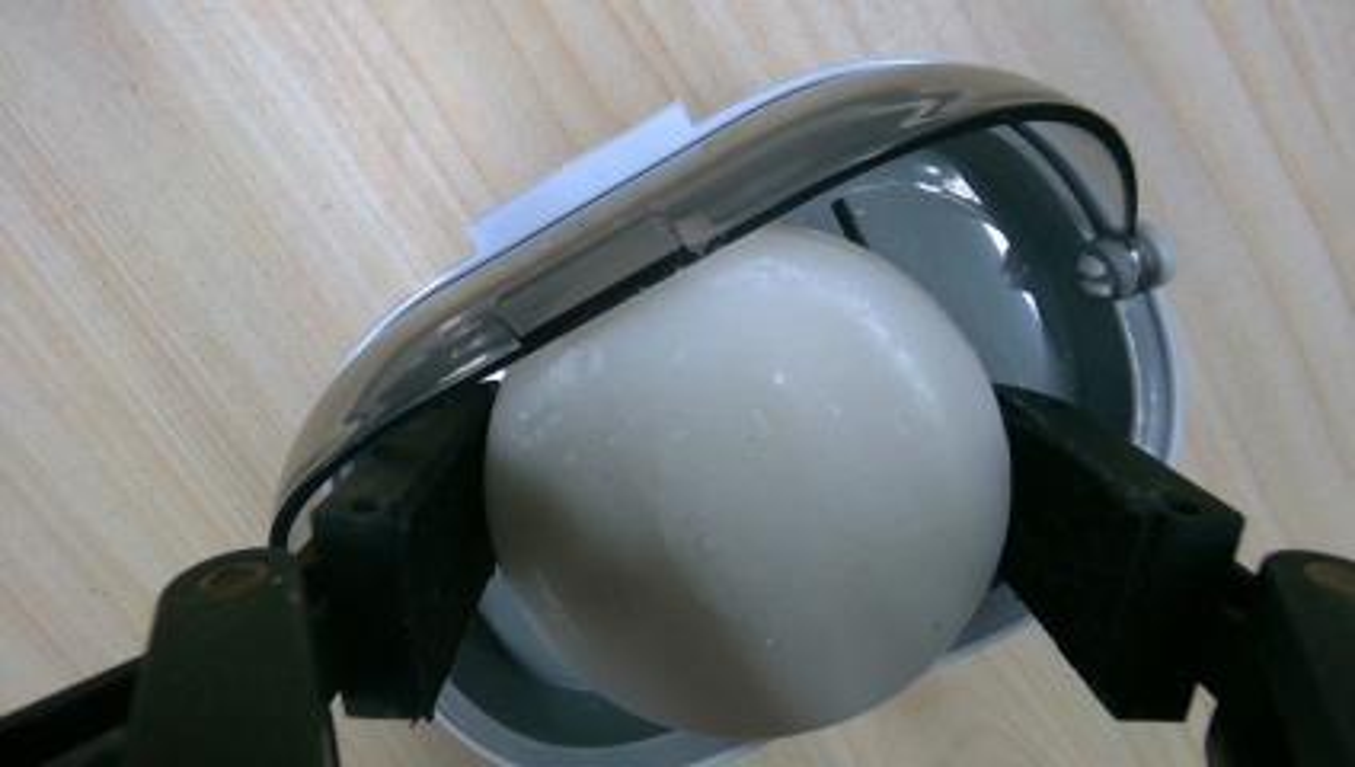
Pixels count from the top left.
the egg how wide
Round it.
~6 cm.
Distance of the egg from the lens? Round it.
~7 cm.
